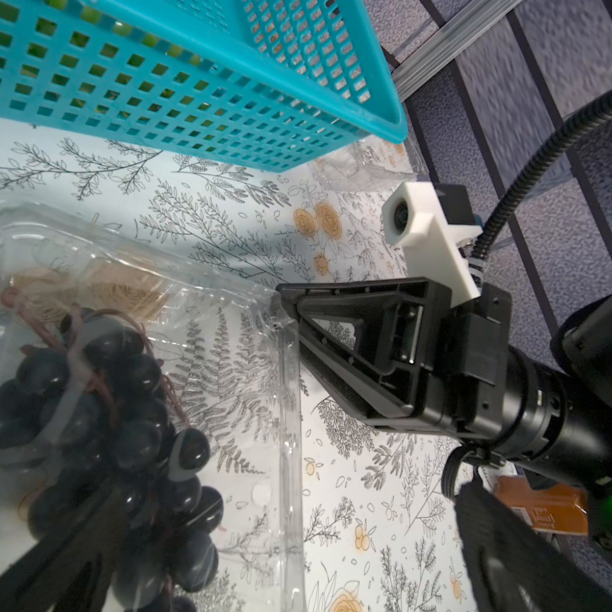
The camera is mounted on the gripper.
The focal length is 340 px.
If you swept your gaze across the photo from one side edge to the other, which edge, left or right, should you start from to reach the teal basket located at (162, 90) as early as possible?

left

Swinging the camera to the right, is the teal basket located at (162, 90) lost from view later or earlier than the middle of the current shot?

earlier

